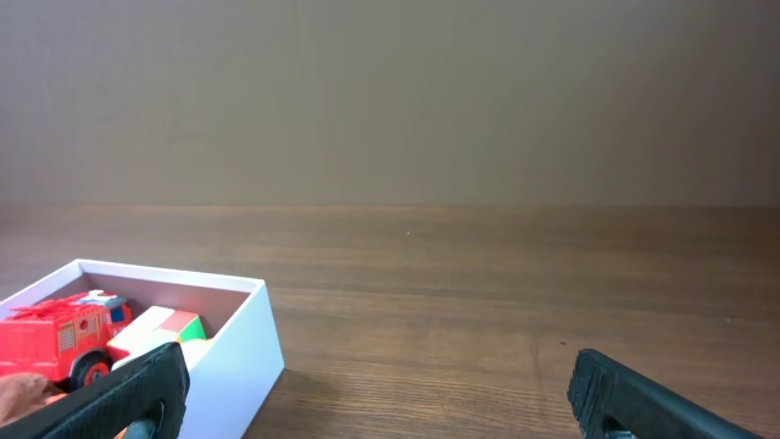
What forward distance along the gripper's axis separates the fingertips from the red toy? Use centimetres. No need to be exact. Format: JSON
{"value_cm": 14}
